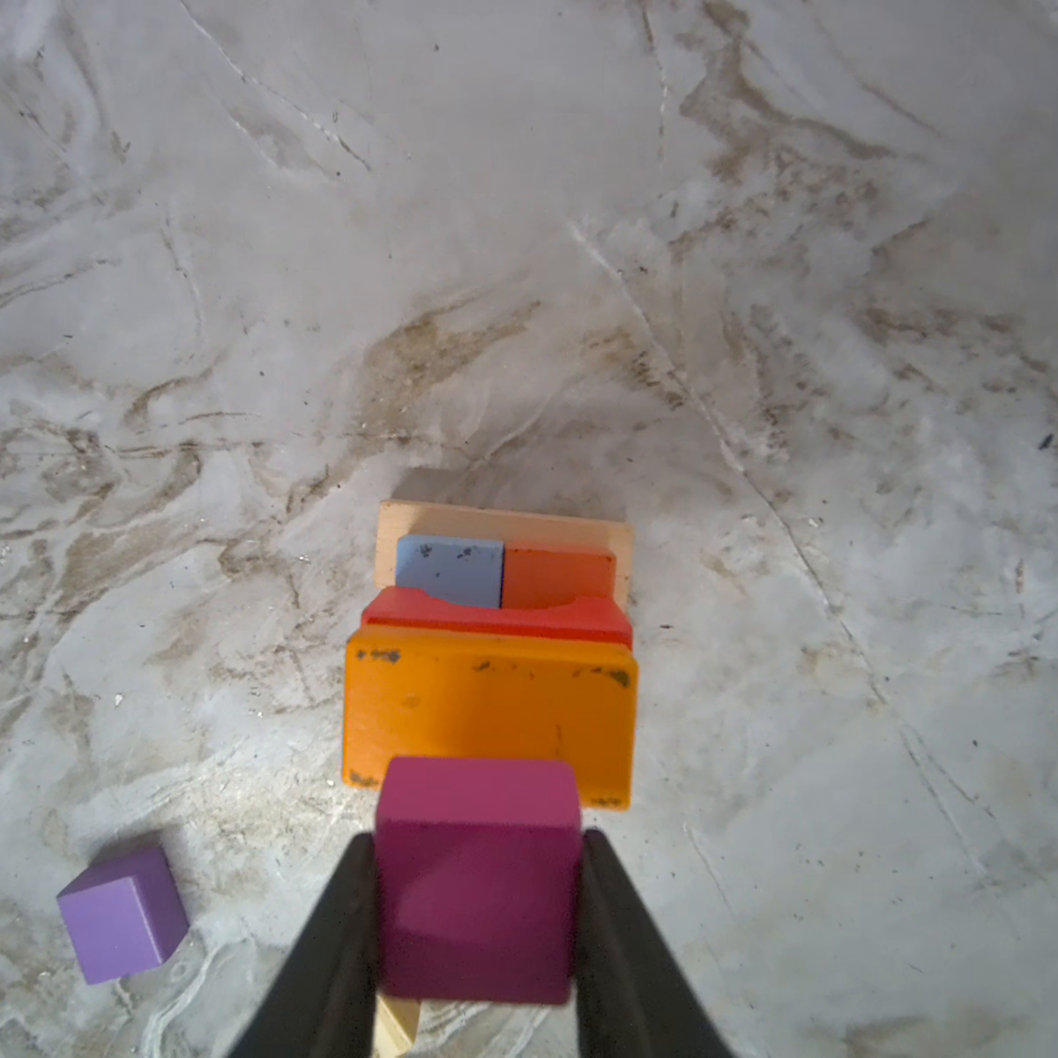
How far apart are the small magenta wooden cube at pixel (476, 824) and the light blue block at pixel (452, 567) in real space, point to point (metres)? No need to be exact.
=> Just about 0.08 metres.
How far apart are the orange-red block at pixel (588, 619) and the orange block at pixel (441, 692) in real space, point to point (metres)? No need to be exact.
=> Just about 0.04 metres.
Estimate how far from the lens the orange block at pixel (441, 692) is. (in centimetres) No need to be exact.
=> Roughly 12 centimetres from the viewpoint.
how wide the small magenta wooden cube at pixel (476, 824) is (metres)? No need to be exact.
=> Around 0.03 metres, I'd say.
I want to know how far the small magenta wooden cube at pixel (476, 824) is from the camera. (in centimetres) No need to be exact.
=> 8 centimetres.
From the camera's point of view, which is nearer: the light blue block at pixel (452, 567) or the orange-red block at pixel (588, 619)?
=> I'd say the orange-red block.
